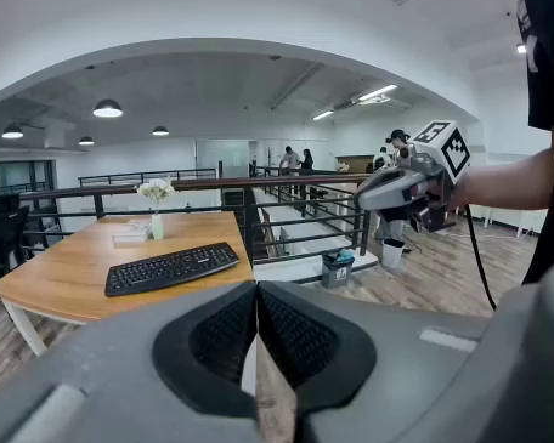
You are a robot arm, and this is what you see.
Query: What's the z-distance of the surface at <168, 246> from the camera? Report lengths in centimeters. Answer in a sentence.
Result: In camera coordinates, the surface at <168, 246> has a depth of 75 centimetres.
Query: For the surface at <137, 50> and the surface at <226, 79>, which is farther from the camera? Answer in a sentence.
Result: Looking at the surface at <137, 50> and the surface at <226, 79>, the one further back is the surface at <226, 79>.
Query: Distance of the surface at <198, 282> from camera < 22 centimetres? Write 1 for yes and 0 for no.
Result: 0
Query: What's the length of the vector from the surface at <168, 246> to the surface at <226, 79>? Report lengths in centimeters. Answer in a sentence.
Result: The direct distance between the surface at <168, 246> and the surface at <226, 79> works out to 492 centimetres.
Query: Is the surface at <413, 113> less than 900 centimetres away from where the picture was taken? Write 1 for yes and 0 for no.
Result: 1
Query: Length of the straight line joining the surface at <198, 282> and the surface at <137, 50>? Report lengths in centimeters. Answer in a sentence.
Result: The surface at <198, 282> and the surface at <137, 50> sit about 185 centimetres from each other.
